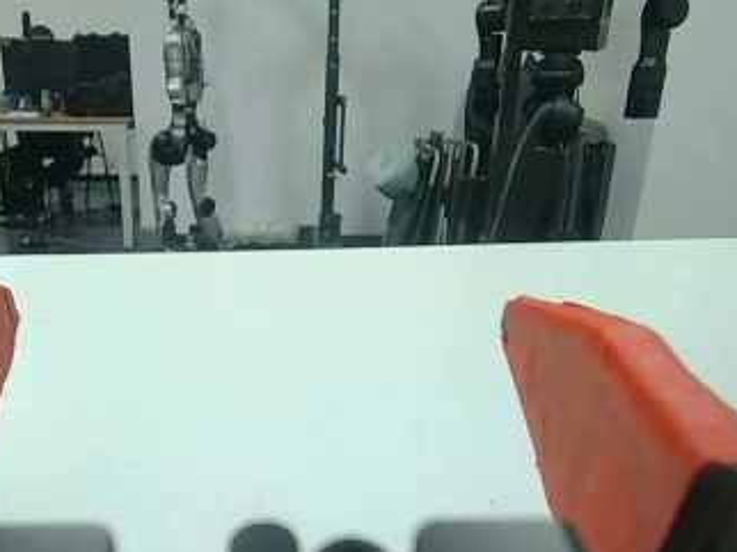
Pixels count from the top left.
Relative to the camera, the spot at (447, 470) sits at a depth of 29 centimetres.
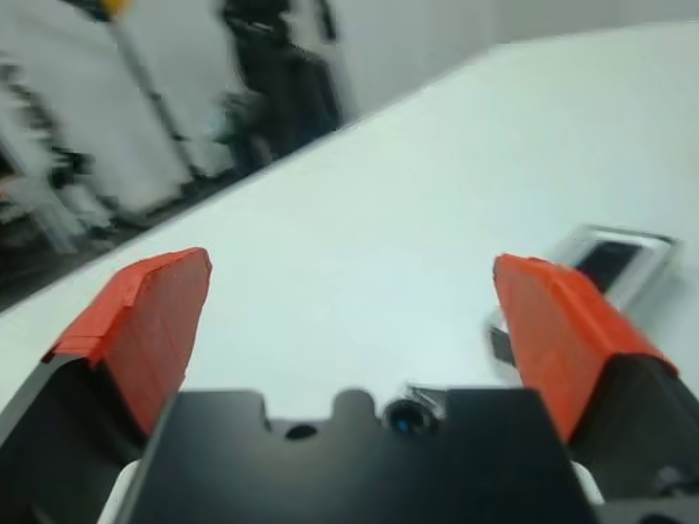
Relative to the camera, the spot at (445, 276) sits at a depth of 30 centimetres.
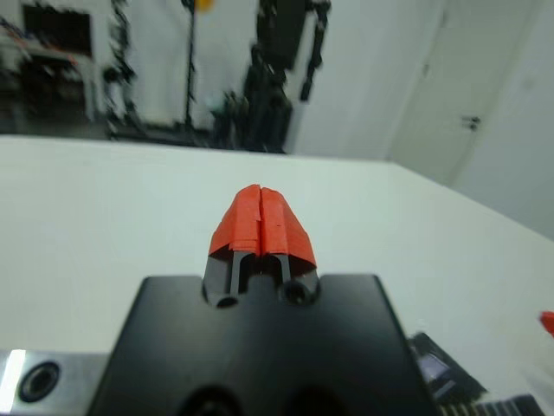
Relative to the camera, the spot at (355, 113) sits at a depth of 239 centimetres.
